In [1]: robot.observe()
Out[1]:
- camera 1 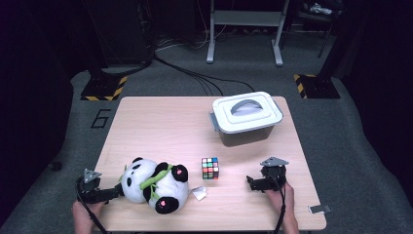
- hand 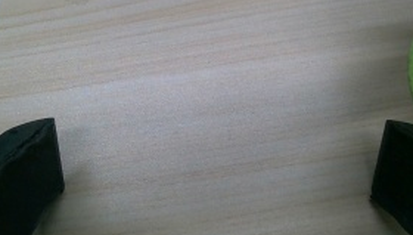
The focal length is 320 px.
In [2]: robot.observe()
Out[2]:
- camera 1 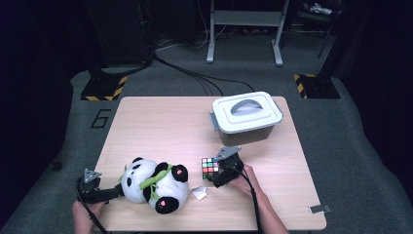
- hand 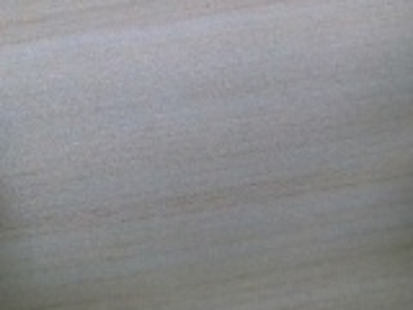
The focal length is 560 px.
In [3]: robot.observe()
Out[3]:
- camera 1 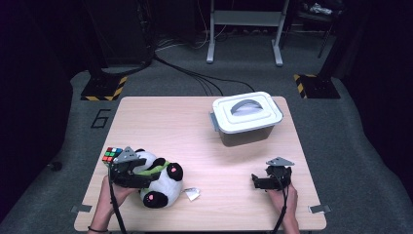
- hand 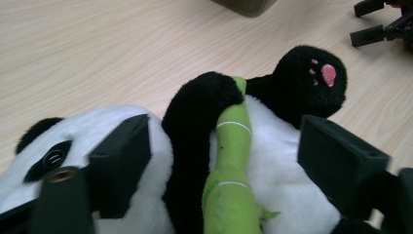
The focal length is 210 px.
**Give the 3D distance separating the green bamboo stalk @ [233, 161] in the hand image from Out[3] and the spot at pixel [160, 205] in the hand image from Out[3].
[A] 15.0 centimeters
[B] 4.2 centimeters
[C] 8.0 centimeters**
[B]

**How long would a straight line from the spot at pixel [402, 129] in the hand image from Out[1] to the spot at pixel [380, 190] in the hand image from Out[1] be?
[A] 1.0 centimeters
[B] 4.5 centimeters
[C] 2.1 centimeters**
[C]

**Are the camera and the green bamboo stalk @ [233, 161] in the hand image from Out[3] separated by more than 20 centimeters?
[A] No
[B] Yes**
[A]

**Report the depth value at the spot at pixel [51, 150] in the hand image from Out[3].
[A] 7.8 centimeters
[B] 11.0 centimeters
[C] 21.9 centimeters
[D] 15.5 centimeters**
[B]

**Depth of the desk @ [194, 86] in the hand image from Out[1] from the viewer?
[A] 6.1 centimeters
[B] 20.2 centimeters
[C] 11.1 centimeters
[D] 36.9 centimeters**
[C]

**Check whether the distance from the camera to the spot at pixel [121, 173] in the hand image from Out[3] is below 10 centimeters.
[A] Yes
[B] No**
[A]

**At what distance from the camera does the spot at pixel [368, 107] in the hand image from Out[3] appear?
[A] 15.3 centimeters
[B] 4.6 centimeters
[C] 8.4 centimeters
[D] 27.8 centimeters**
[D]

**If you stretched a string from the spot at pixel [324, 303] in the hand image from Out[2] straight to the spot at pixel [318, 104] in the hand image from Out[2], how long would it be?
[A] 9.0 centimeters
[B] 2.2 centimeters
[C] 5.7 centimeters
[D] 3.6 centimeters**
[D]

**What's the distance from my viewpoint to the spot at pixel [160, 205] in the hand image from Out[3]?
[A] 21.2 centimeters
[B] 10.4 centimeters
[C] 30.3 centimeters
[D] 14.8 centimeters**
[B]

